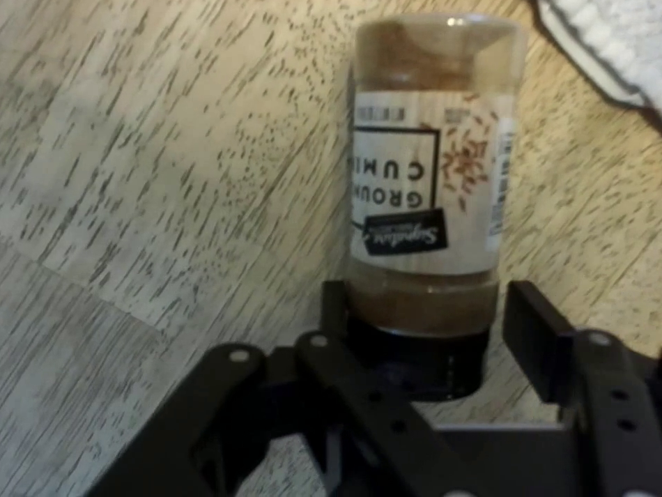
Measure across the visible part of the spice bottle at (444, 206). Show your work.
True size ≈ 4.2 cm
Edge pixels: (351, 197), (502, 213)
Size in the image = √((502 - 351)² + (213 - 197)²) = 152 px
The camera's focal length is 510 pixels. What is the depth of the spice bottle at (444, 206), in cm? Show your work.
Depth = focal length · true size / size in the image = 510 · 4.2 / 152 = 14.1 cm
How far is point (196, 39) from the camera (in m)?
0.154
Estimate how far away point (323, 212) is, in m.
0.172
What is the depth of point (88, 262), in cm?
16.8
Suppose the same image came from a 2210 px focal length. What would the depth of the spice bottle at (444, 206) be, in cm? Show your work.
Depth = focal length · true size / size in the image = 2210 · 4.2 / 152 = 61.1 cm
